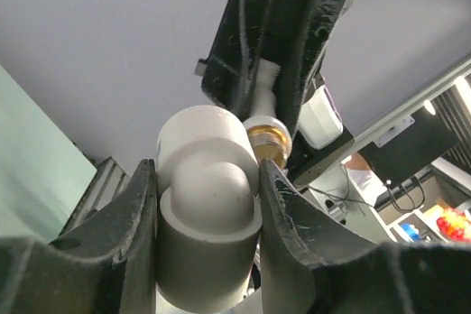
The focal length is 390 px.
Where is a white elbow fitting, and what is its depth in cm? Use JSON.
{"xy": [210, 218], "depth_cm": 11.3}
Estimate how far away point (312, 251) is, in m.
0.071
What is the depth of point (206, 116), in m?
0.144
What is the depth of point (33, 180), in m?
0.581
